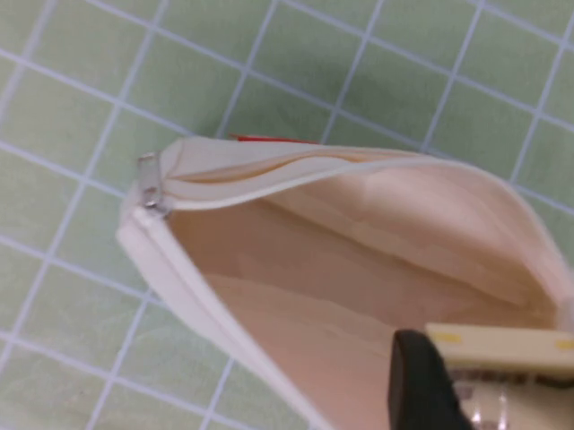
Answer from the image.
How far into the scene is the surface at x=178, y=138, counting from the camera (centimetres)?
The depth is 26 cm.
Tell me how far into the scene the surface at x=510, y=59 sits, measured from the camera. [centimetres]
The depth is 29 cm.
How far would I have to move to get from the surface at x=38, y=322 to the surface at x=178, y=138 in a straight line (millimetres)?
~105 mm
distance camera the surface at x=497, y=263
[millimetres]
227 mm.
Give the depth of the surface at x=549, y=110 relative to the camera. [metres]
It's about 0.29 m away.
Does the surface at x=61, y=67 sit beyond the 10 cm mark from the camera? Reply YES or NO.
YES
